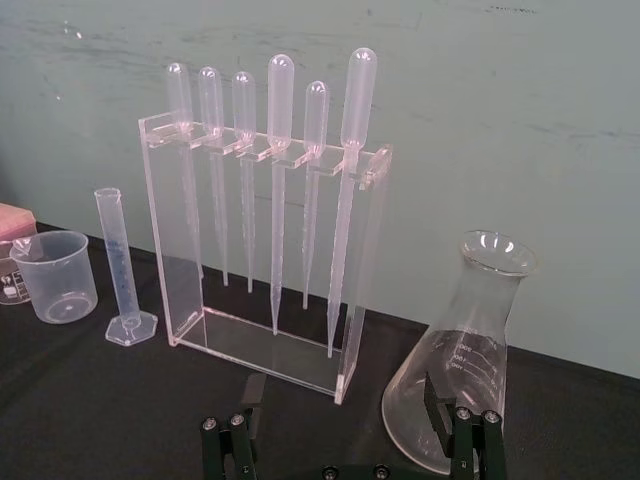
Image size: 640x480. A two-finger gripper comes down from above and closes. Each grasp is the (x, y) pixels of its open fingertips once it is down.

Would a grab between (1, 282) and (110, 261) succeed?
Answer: Yes

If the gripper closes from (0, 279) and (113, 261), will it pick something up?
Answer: Yes

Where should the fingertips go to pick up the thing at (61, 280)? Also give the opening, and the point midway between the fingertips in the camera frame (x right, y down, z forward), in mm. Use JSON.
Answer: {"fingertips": [[5, 287], [106, 261]], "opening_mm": 77, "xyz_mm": [-234, 24, 346]}

